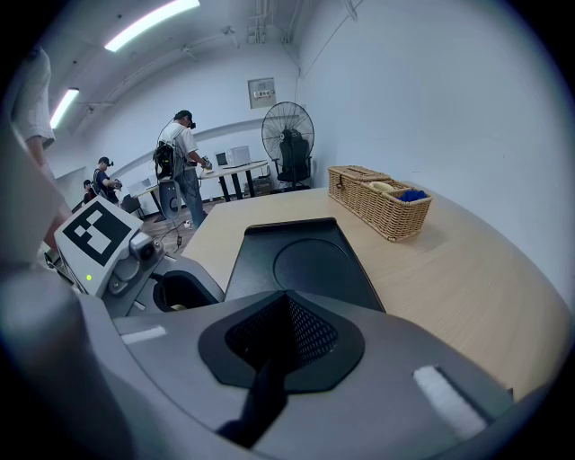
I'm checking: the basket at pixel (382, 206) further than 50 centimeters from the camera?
no
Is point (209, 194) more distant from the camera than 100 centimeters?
yes
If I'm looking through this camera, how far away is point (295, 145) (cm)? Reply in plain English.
Its depth is about 167.0 centimeters.
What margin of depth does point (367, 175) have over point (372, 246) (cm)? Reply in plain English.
Point (367, 175) is 8.7 centimeters farther back.
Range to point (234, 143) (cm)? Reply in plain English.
Somewhere near 218.2 centimeters.
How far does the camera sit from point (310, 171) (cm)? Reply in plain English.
217.3 centimeters.
